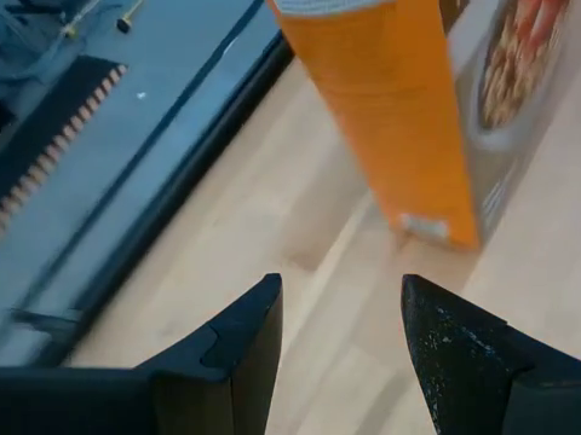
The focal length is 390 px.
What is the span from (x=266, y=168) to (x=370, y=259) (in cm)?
12.9

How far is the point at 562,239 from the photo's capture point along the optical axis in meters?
0.237

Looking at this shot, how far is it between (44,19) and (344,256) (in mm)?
2988

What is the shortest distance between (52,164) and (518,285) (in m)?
2.073

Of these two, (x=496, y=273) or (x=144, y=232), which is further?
(x=144, y=232)

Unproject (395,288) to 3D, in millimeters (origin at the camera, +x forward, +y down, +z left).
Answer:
(261, 48, -71)

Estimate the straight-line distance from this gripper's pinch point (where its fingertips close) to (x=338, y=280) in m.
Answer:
0.172

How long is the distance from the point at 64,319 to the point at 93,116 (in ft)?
6.105

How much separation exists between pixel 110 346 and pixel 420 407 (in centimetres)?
24.2

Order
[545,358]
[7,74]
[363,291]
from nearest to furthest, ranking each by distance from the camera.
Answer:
[545,358] < [363,291] < [7,74]

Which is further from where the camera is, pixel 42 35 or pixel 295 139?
pixel 42 35

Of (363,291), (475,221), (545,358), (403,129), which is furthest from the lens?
(363,291)

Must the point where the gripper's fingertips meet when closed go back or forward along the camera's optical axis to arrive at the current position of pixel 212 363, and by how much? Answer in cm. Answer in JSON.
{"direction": "back", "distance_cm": 4.9}

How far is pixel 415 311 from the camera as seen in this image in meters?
0.092

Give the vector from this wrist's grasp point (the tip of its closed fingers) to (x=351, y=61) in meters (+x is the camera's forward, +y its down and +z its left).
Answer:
(0.036, -0.079, -0.009)

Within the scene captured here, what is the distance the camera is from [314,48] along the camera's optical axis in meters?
0.148

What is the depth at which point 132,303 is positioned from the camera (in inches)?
13.11

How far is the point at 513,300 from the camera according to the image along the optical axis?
0.759ft

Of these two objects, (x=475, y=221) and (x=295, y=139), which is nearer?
(x=475, y=221)

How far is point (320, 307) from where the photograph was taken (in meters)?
0.274

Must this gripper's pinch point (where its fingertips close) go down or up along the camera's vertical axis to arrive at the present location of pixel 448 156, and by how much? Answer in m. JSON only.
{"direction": "up", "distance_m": 0.048}

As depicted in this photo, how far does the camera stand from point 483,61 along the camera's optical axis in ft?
0.505

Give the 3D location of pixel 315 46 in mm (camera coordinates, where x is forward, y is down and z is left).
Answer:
(147, -64, -9)

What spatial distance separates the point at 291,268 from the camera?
0.295m

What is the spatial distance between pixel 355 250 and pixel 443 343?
0.676ft

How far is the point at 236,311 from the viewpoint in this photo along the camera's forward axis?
0.080 metres

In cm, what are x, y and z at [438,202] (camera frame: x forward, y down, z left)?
(21.4, -0.8, -8.2)
